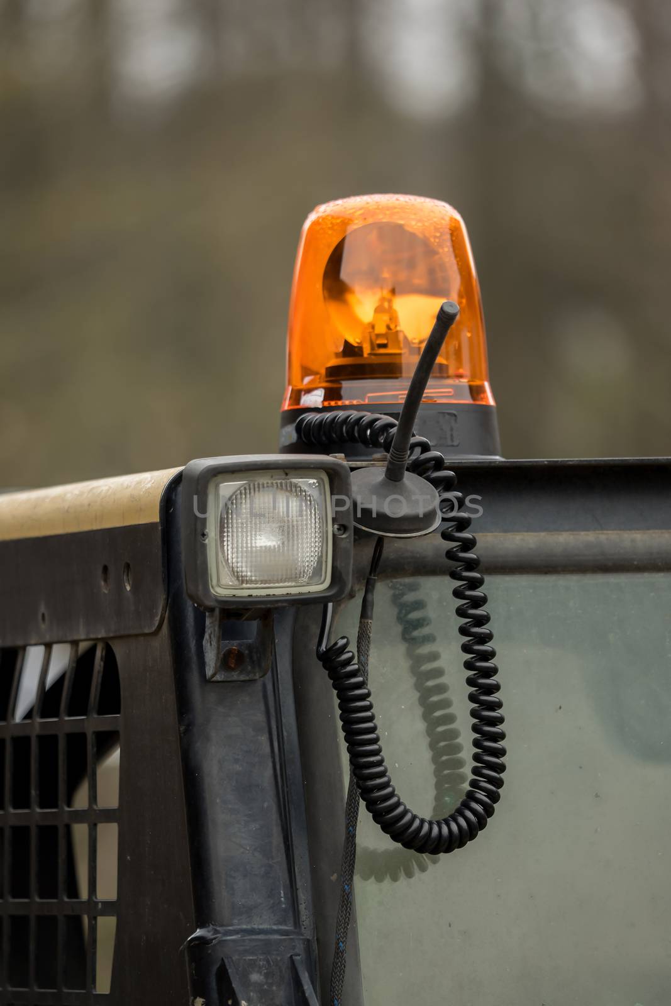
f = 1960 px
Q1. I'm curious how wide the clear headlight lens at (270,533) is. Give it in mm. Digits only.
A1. 93

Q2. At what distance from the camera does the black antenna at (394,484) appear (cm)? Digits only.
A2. 125.6

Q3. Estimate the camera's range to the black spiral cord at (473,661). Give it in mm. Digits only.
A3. 1311

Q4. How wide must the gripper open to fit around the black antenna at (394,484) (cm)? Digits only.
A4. 5.6

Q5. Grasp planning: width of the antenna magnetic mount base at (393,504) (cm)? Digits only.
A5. 5.9

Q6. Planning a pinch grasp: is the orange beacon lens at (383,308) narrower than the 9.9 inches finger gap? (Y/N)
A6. Y

